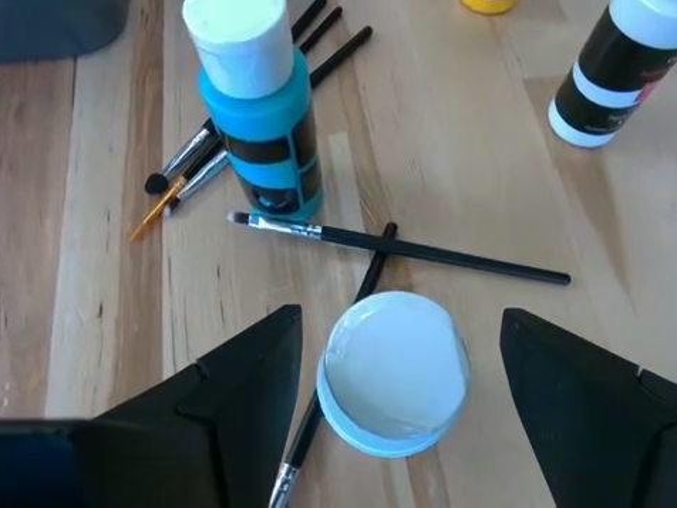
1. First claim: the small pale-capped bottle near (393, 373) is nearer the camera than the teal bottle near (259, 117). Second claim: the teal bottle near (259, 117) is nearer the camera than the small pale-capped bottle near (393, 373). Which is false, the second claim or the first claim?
The second claim
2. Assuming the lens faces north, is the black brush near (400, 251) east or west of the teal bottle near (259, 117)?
East
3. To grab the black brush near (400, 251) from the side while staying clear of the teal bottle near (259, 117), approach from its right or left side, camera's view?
Right
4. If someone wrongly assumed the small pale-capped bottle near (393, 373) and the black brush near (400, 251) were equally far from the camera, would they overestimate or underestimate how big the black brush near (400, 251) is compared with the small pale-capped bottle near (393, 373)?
Underestimate
